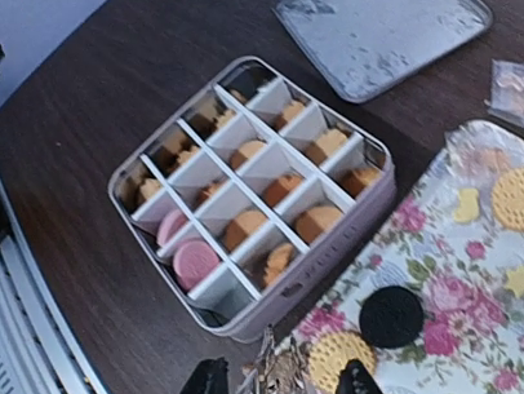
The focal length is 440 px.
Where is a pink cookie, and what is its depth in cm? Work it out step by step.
Position in the image: (174, 218)
Edges: (156, 239), (182, 212)
Size in pixels = √((182 - 156)² + (239 - 212)²) = 37 px
Physical size ≈ 3.0 cm
Distance = focal length · physical size / size in pixels = 440 · 3.0 / 37 = 35.7 cm
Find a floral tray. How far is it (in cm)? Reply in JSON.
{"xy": [493, 354], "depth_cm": 25.1}
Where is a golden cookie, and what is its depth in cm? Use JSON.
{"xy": [522, 193], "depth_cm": 28.7}
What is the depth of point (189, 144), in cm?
40.5
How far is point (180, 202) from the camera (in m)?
0.343
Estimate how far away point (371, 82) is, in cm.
40.4
